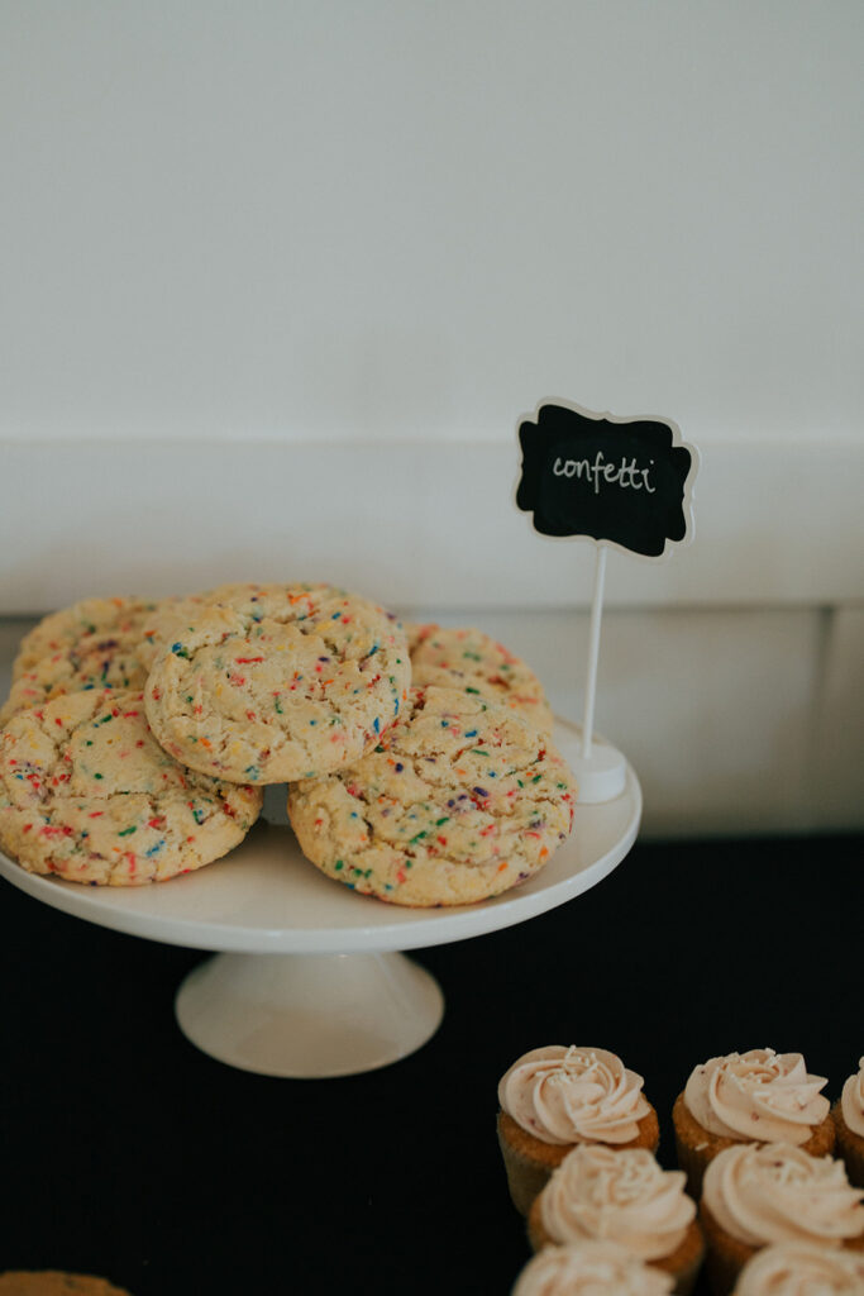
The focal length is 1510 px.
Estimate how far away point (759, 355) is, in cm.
68.4
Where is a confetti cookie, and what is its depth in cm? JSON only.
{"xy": [438, 805], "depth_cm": 50.1}
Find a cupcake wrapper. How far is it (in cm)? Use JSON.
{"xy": [523, 1177], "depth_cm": 46.9}
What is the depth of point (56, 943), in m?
0.63
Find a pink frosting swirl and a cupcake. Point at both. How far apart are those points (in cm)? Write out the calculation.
Pink frosting swirl: pixel (616, 1200), depth ≈ 42.6 cm
Cupcake: pixel (566, 1113), depth ≈ 46.8 cm
Gap in the image plane ≈ 1.6 cm
Depth gap = 46.8 - 42.6 = 4.2 cm
Straight-line distance = √(gap in the image plane² + depth gap²) = √(1.6² + 4.2²) = 4.5 cm
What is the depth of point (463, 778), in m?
0.51
